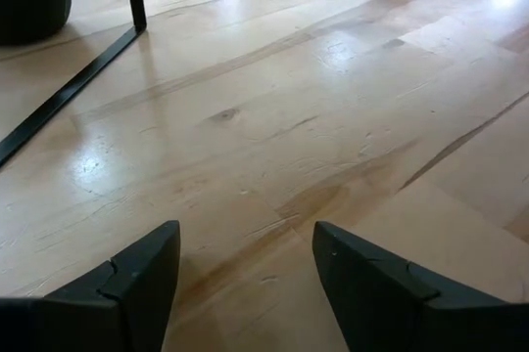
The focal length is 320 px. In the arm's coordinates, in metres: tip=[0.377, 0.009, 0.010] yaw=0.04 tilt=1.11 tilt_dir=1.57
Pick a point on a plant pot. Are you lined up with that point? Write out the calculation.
Plant pot: at (4, 22)
Where the gripper would land if it went straight down: (246, 243)
Error right in the image ≈ -0.155 m
Error up in the image ≈ 0.157 m
Image right, in the arm's axes = (cos(yaw), sin(yaw)) = (cos(0.04), sin(0.04)) = (0.999, 0.040)
Image up, in the arm's axes = (-sin(yaw), cos(yaw)) = (-0.040, 0.999)
Move = error right · image right + error up · image up = -0.155 · (0.999, 0.040) + 0.157 · (-0.040, 0.999) = (-0.161, 0.151) m
Goal = tip + move = (0.377, 0.009) + (-0.161, 0.151) = (0.216, 0.160) m
Length of the move = √((-0.161)² + 0.151²) = 0.221 m
Lined up (within 0.02 m)? 0.221 ≥ 0.02, so no
